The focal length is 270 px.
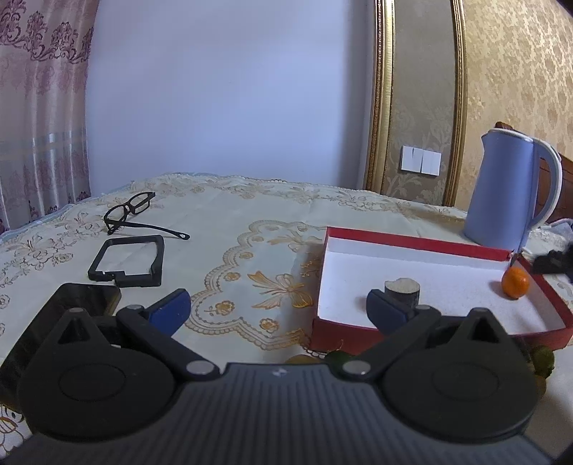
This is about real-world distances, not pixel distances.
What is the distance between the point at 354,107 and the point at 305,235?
0.724 m

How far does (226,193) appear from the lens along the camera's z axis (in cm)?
58.5

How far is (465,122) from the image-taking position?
79.6 cm

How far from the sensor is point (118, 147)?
0.971m

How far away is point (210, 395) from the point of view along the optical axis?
49 millimetres

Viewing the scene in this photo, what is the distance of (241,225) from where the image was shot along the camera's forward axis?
16.60 inches

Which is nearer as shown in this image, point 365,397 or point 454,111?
point 365,397

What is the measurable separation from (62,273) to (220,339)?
0.220 m

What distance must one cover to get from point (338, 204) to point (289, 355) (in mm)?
409

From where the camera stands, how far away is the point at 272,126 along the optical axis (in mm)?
944

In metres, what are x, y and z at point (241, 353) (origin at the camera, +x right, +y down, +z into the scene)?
(-0.028, 0.095, 0.183)

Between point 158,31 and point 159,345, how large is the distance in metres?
1.206

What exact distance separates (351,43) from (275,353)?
104.7cm

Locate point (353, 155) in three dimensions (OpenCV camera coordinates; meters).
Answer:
(0.284, -0.270, 0.972)

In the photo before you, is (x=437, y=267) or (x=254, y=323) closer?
(x=254, y=323)

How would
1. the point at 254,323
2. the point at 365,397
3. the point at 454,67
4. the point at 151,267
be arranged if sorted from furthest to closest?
the point at 454,67, the point at 151,267, the point at 254,323, the point at 365,397

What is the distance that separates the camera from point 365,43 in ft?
2.654

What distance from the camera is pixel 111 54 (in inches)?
32.31

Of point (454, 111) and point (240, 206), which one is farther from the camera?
point (454, 111)

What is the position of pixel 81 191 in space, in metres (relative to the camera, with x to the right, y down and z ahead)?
(-0.941, -0.167, 1.006)

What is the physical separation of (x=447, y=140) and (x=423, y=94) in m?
0.201

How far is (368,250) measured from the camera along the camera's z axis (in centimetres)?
33.9

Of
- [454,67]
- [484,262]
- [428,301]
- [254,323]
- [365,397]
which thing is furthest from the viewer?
[454,67]
